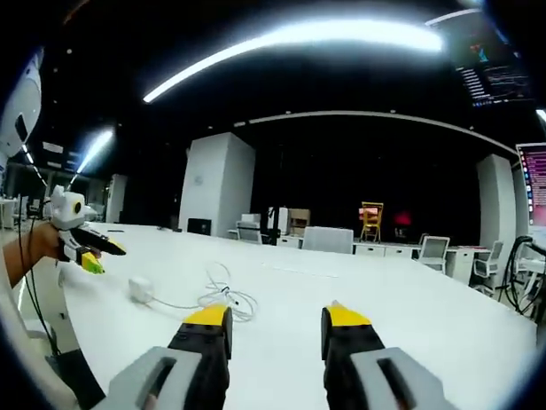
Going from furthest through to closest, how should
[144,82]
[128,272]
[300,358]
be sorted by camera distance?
[144,82] > [128,272] > [300,358]

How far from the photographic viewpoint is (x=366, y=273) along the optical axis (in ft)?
1.874

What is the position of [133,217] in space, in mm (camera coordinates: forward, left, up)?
(3734, 3492, -264)

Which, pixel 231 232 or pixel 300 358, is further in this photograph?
pixel 231 232

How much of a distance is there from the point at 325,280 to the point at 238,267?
27.0 cm

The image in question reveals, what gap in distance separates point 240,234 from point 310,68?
2.505 m

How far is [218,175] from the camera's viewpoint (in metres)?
3.021

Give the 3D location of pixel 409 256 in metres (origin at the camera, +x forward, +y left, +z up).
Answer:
(1.874, -1.746, -0.627)

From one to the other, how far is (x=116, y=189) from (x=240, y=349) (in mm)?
5462

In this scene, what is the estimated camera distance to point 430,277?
1.499 ft

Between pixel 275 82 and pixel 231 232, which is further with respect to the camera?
pixel 231 232

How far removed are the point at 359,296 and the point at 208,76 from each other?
8.981 feet

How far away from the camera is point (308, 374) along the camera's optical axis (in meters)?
0.122

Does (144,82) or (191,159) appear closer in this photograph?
(144,82)

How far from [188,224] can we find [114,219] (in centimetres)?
288.6

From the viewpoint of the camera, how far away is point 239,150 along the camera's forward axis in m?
3.402

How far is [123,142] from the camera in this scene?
313.2cm

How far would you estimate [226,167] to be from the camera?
308.6cm

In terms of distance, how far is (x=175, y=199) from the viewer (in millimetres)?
3473

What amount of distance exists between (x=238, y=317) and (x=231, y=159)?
3.178 meters

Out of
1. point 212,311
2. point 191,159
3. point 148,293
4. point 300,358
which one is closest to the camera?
point 212,311

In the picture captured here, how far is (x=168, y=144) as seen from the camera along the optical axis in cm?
354.0

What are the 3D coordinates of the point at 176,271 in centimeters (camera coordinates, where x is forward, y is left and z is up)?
(42.0, 25.1, -16.8)
